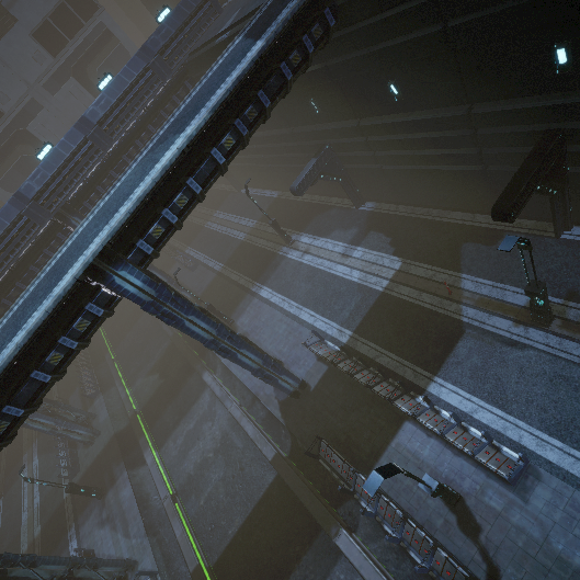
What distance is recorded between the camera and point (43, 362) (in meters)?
11.2

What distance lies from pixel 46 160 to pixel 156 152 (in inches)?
536

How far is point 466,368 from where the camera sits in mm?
14142

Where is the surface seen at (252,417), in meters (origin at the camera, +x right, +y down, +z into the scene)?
(-2.26, 7.82, 20.91)

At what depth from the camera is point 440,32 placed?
39.8ft

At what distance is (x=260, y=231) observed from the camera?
30.9m

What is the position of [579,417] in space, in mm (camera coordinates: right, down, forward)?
(9544, 4219, 11142)

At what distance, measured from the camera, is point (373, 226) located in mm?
22559

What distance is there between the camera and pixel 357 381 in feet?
52.4

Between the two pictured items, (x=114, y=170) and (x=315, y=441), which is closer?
(x=315, y=441)

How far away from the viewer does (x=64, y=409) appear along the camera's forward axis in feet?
93.8

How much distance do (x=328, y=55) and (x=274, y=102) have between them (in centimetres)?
465

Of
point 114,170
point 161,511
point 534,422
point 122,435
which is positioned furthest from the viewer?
point 122,435

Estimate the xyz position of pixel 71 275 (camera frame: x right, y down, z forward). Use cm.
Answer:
(-653, -38, 1067)

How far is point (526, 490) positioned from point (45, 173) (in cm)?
2838

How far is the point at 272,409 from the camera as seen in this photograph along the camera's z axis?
749 inches

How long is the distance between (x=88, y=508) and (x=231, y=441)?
1264 centimetres

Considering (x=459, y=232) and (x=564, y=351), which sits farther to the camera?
(x=459, y=232)

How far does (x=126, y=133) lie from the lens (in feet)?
85.3

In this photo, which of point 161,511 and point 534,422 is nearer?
point 534,422

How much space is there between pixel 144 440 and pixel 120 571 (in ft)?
26.6

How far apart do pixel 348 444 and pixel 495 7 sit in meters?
16.1

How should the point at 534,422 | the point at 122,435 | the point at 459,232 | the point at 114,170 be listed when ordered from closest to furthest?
the point at 534,422 < the point at 459,232 < the point at 114,170 < the point at 122,435
